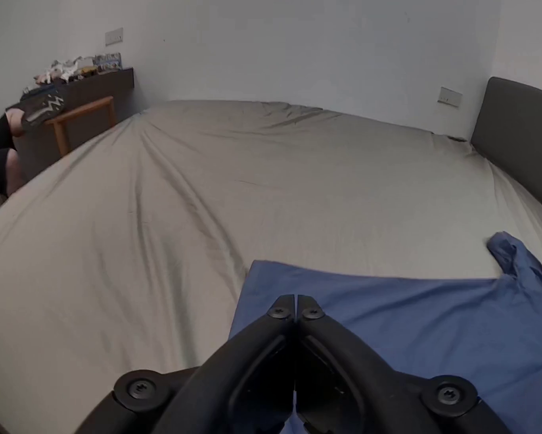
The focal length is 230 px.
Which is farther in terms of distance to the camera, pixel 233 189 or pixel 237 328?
pixel 233 189

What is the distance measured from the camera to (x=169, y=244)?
1.068 feet

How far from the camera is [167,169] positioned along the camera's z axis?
1.652ft

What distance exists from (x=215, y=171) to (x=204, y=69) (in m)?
0.956

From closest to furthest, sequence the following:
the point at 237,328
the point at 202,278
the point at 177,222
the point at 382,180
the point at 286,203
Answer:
the point at 237,328 < the point at 202,278 < the point at 177,222 < the point at 286,203 < the point at 382,180

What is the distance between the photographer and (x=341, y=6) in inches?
29.97

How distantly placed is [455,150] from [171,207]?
117.5 centimetres

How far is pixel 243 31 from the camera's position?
0.920m

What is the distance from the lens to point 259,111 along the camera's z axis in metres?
0.961

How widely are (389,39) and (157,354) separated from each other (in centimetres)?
144.6

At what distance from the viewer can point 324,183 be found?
484 millimetres

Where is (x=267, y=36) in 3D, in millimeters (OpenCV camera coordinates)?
(-47, -931, 927)

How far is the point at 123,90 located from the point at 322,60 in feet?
3.993

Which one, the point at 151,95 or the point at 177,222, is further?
the point at 151,95

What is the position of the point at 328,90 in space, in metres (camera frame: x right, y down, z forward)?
(0.298, -0.686, 1.066)

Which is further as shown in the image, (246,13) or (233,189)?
(246,13)

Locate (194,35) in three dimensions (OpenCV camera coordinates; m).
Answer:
(-0.469, -0.992, 0.945)

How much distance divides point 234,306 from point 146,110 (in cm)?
118.9

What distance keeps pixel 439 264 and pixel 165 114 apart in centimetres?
115.2

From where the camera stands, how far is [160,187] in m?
0.444

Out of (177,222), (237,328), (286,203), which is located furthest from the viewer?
(286,203)

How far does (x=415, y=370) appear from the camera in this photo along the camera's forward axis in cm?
18.1

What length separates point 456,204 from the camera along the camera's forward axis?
1.447 ft
